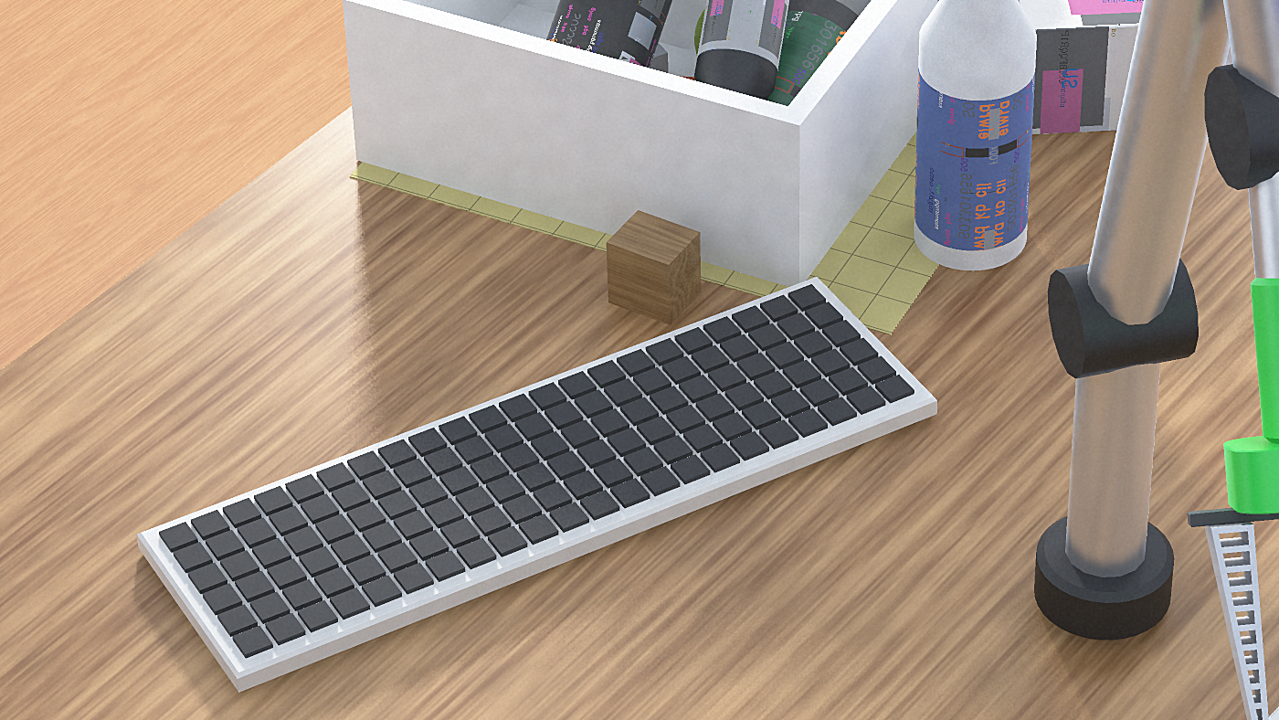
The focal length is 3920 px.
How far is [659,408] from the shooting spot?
220.3 centimetres

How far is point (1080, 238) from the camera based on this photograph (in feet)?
7.67

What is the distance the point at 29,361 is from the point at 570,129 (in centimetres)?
34.4

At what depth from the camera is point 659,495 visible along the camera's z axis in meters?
2.15

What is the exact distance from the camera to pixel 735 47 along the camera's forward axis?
7.500 feet

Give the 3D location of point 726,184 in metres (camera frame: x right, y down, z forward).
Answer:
(0.051, -0.102, 2.281)

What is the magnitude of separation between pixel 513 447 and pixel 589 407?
53 millimetres

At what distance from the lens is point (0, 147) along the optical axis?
3.79 metres

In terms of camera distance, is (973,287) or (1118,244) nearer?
(1118,244)

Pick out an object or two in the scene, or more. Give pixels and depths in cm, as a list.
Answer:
- keyboard (529, 481): 215.5 cm
- block (653, 267): 226.2 cm

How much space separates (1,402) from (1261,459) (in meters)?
0.82

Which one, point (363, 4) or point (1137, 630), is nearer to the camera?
point (1137, 630)

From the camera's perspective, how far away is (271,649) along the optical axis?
2.06 meters

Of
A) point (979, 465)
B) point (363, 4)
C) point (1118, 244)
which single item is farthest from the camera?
point (363, 4)

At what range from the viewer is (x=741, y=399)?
86.75 inches

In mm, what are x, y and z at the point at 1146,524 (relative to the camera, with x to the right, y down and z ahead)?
(266, 86, 2053)

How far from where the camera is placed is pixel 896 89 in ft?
7.76

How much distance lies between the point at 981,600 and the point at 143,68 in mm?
1951
